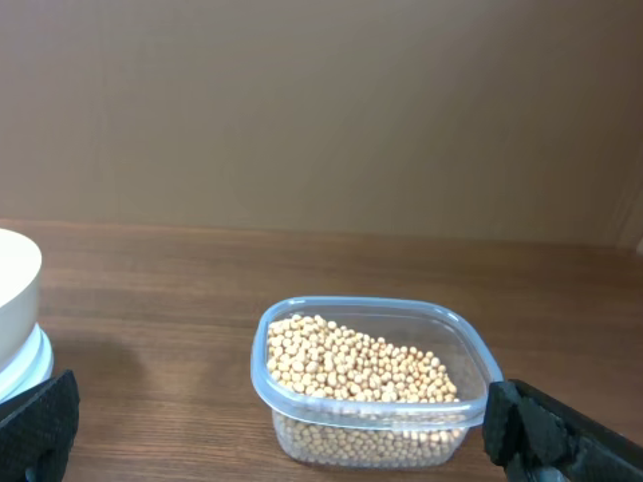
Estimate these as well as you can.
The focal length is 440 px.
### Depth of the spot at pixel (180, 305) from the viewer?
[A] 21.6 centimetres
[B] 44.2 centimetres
B

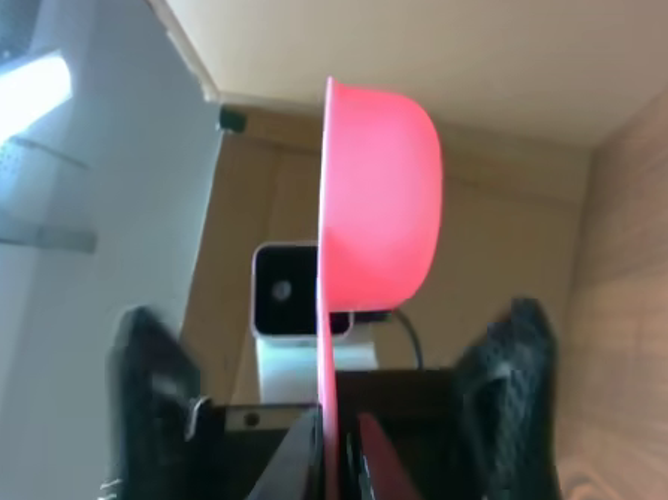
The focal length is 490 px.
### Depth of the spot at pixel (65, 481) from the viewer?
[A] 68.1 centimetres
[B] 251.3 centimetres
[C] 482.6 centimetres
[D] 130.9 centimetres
B

